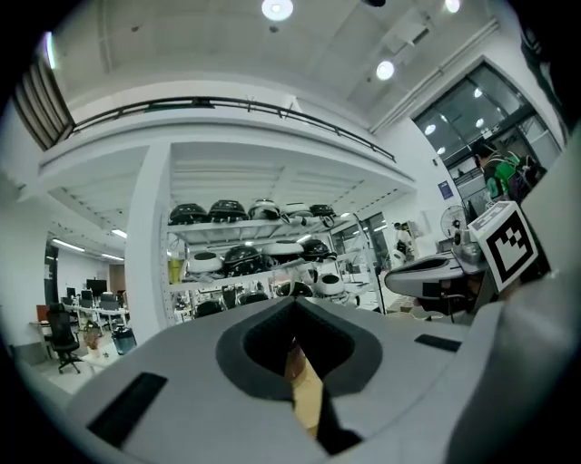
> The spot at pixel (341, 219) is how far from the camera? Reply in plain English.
The photo places the spot at pixel (341, 219) at a depth of 1.47 m.
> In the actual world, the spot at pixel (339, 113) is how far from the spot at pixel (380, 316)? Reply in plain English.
Taking depth into account, the spot at pixel (339, 113) and the spot at pixel (380, 316) are 4.82 m apart.
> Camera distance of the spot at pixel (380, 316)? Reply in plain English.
The range from the camera to the spot at pixel (380, 316) is 0.06 m.
